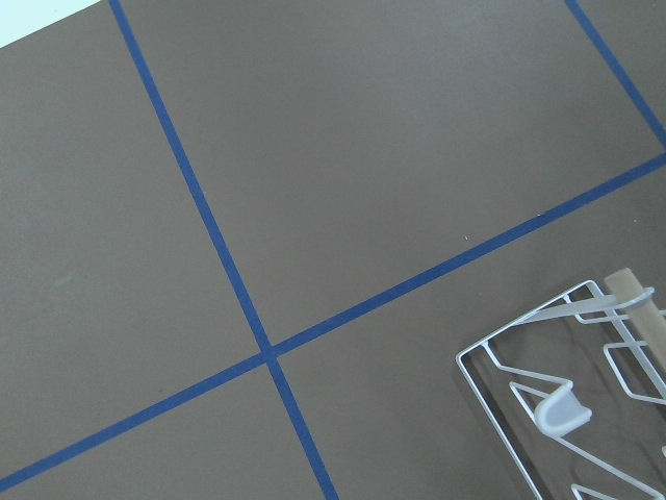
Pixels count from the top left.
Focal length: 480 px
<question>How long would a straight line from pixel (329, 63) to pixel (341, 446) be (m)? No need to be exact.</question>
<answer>About 0.35 m apart.</answer>
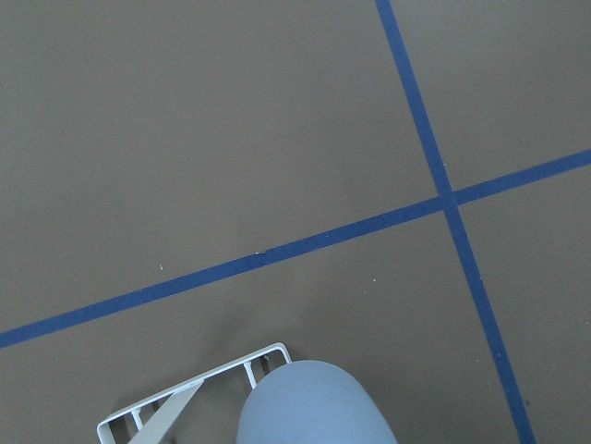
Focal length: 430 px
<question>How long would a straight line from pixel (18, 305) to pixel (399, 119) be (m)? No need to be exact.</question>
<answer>About 0.30 m apart.</answer>
